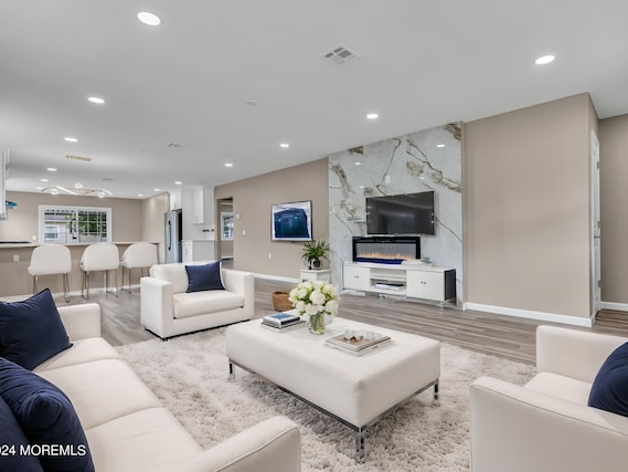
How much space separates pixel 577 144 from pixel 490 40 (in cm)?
199

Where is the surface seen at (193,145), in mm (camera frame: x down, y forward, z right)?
(-1520, 5854, -2009)

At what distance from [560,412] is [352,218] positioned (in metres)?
5.17

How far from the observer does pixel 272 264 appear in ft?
26.9

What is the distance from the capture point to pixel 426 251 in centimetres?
513

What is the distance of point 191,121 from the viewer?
4648mm

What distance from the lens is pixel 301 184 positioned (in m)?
7.43

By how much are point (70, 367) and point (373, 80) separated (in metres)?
3.34

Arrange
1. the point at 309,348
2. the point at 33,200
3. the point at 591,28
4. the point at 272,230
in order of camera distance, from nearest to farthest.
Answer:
the point at 309,348, the point at 591,28, the point at 272,230, the point at 33,200

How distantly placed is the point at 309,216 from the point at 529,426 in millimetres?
6224

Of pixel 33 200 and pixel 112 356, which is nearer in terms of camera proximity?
pixel 112 356

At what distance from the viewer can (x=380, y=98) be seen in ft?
12.9

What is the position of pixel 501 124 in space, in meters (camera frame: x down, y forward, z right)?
(-1.46, 4.39, 2.46)

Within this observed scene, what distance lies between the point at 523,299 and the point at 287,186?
520 centimetres

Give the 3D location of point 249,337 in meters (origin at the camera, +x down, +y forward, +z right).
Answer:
(0.69, 2.34, -0.43)

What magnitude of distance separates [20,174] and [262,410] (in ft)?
29.7

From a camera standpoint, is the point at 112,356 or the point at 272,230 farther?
the point at 272,230

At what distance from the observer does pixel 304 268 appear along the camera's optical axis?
284 inches

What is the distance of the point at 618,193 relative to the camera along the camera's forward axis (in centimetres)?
436

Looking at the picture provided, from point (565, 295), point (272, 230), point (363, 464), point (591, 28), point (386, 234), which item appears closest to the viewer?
point (363, 464)

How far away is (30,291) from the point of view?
18.7ft

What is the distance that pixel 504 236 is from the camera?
4342 mm
